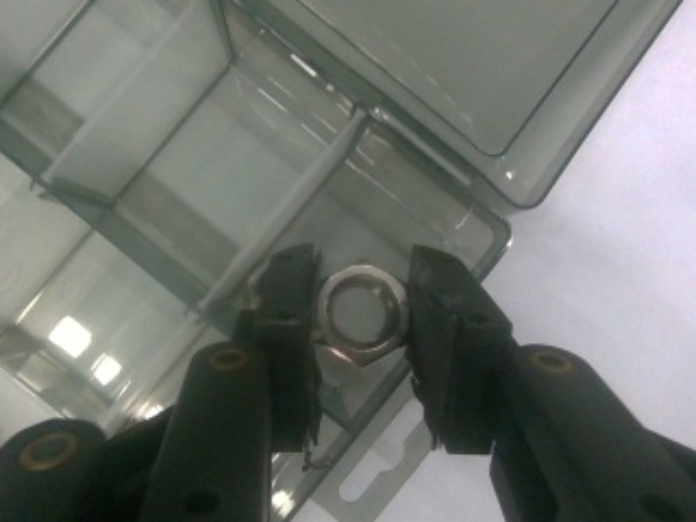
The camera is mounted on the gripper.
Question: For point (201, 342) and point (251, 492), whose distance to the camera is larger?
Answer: point (201, 342)

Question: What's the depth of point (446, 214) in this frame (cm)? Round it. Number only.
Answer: 16

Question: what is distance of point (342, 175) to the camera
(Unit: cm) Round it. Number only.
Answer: 15

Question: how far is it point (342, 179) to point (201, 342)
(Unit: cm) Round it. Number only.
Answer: 7

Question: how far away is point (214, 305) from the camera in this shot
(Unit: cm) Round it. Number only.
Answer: 15

